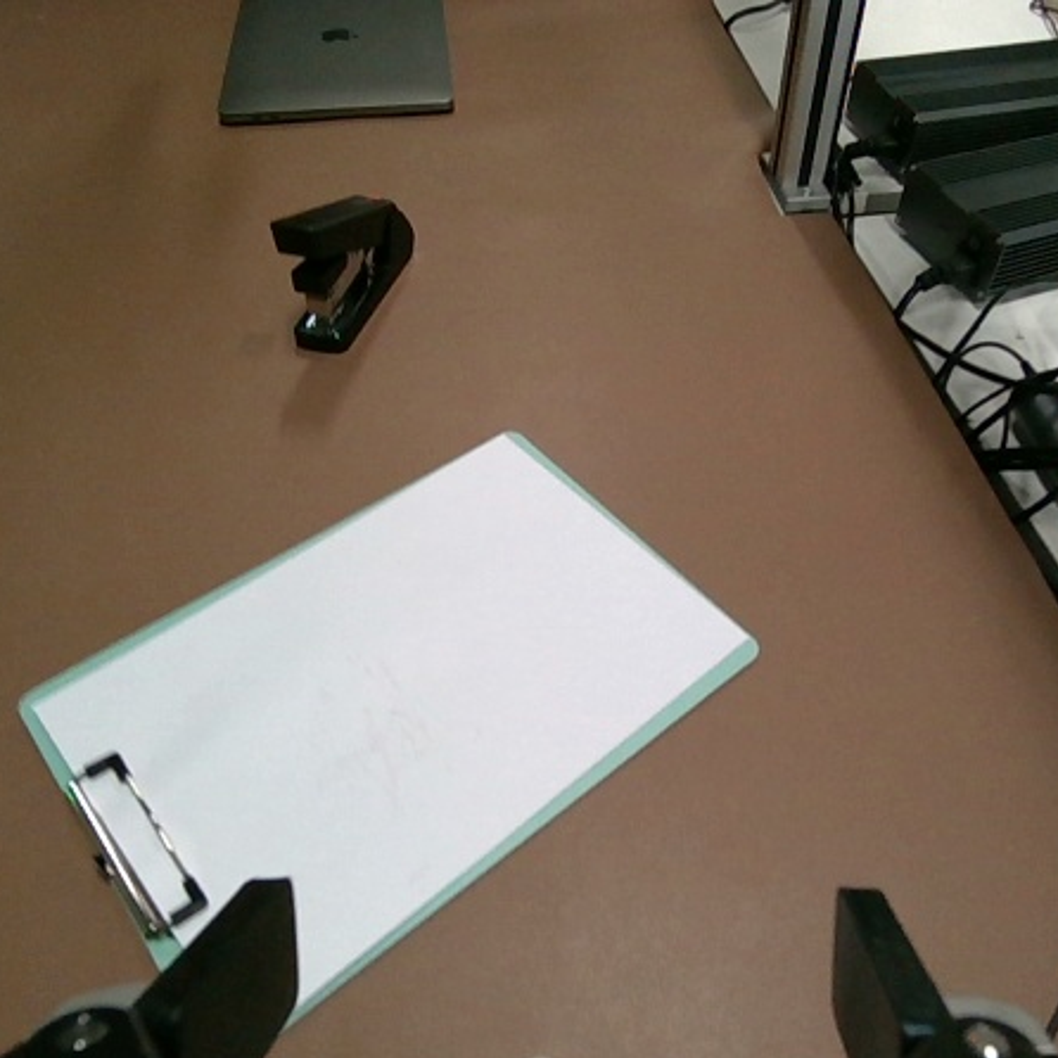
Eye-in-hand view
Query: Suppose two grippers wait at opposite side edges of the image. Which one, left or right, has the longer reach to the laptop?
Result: right
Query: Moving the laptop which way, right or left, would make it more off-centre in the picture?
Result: left
